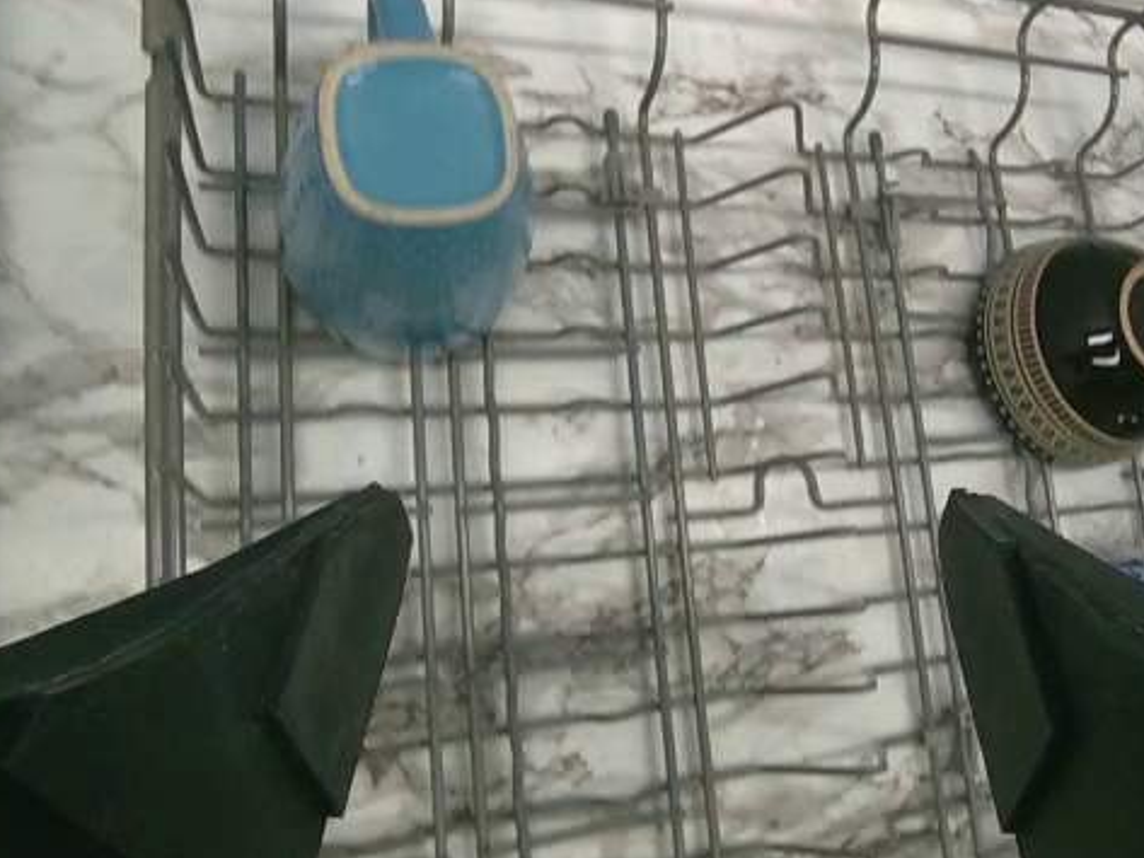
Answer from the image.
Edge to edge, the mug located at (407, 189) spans 7.1 cm.
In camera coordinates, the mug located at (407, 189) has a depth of 24.4 cm.
